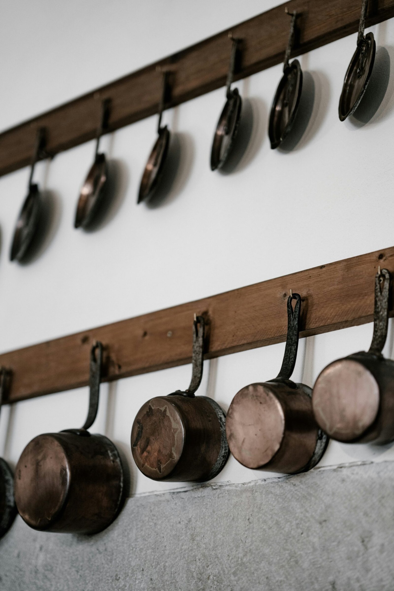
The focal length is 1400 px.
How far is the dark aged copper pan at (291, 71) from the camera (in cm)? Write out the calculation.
Edge pixels: (295, 12), (276, 148)
Physical span ~ 24.4 cm
Apparent span = sqrt((295 - 276)**2 + (148 - 12)**2) = 137 px
Distance from the camera = focal length * physical span / apparent span = 1400 * 24.4 / 137 = 249.3 cm
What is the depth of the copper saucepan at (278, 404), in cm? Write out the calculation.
Edge pixels: (289, 294), (321, 457)
Physical span ~ 26.8 cm
Apparent span = sqrt((321 - 289)**2 + (457 - 294)**2) = 166 px
Distance from the camera = focal length * physical span / apparent span = 1400 * 26.8 / 166 = 226.0 cm
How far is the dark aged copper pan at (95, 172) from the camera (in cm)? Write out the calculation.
Edge pixels: (109, 99), (78, 228)
Physical span ~ 26.1 cm
Apparent span = sqrt((109 - 78)**2 + (228 - 99)**2) = 133 px
Distance from the camera = focal length * physical span / apparent span = 1400 * 26.1 / 133 = 274.7 cm
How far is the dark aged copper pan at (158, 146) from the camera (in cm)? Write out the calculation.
Edge pixels: (168, 72), (141, 202)
Physical span ~ 25.1 cm
Apparent span = sqrt((168 - 141)**2 + (202 - 72)**2) = 133 px
Distance from the camera = focal length * physical span / apparent span = 1400 * 25.1 / 133 = 264.2 cm
